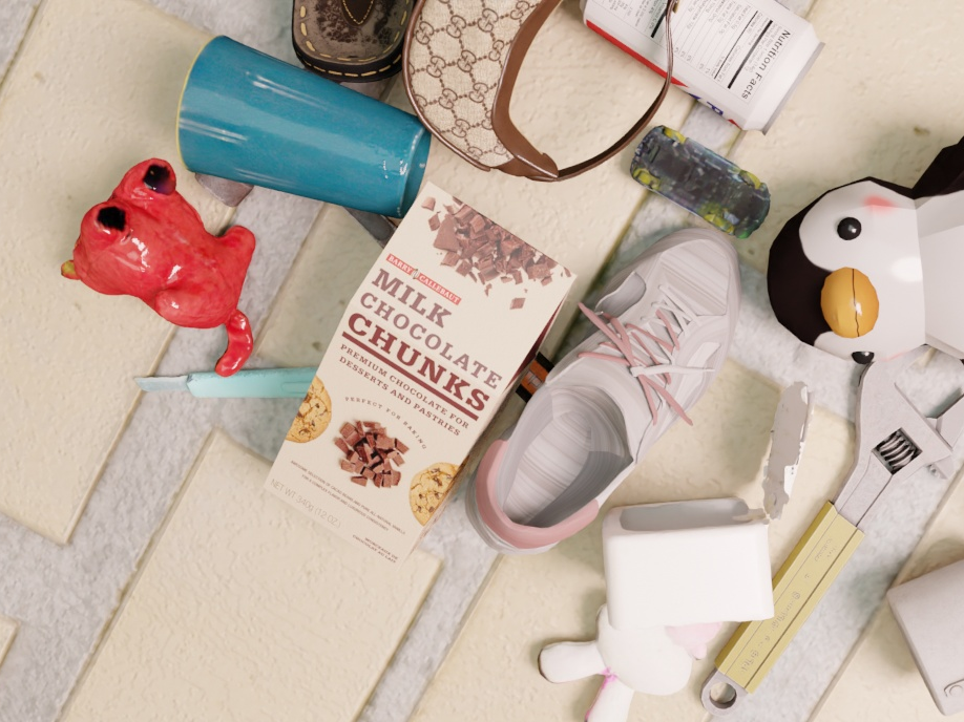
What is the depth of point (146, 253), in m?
0.562
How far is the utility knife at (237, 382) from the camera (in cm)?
62.4
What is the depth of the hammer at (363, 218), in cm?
60.2
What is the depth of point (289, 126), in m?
0.506
